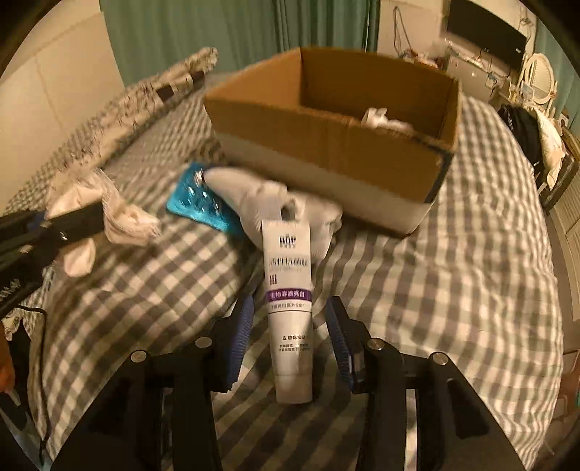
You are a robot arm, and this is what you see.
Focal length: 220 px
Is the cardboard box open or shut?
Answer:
open
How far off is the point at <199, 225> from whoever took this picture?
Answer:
approx. 0.184 metres
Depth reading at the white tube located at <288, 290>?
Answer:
approx. 0.120 metres
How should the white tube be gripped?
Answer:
gently, across its narrow sides
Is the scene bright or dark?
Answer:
bright
